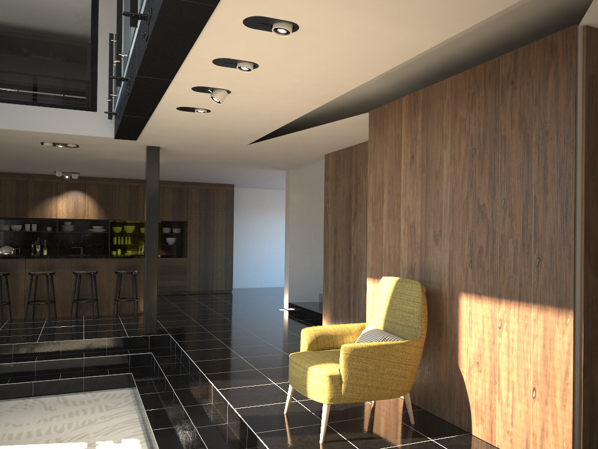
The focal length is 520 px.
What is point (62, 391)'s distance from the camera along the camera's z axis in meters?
6.35

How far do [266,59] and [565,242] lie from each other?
2320 mm

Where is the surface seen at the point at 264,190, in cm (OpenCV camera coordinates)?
(-94, -113, 1420)

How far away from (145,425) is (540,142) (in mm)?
4436

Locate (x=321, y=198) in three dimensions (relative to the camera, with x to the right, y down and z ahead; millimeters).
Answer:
(437, -643, 10072)

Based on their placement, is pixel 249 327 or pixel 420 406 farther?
pixel 249 327

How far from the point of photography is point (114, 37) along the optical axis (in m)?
6.05

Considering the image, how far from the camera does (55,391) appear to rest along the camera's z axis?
6.32 meters

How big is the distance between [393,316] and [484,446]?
1124mm

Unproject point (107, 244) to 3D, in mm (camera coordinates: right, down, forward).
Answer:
(-4636, 302, 12551)

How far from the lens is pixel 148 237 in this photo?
24.3ft

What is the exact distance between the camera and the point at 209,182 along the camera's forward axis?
12495 millimetres

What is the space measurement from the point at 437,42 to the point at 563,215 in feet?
4.40

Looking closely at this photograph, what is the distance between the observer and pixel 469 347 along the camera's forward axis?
3811 millimetres

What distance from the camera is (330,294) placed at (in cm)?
778

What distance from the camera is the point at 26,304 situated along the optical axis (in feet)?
28.2

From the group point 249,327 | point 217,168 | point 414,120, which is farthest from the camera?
point 217,168

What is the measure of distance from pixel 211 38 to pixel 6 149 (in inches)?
238

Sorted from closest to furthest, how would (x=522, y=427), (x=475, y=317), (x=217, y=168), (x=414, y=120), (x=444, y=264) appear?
1. (x=522, y=427)
2. (x=475, y=317)
3. (x=444, y=264)
4. (x=414, y=120)
5. (x=217, y=168)

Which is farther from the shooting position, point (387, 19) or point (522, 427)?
point (522, 427)

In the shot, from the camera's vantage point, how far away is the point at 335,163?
769 centimetres

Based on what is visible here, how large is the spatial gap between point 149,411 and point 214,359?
3.11 feet

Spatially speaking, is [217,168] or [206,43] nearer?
[206,43]
